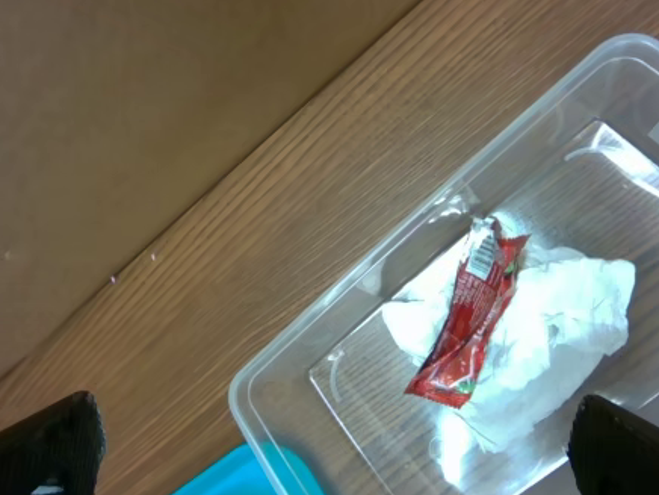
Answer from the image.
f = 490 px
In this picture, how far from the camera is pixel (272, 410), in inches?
13.0 inches.
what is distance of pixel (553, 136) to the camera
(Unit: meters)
0.303 meters.
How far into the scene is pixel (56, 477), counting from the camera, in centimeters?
8.2 centimeters.
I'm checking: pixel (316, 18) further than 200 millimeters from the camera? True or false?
True.
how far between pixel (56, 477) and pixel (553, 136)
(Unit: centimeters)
30.8 centimeters.
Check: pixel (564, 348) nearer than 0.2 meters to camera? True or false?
False.
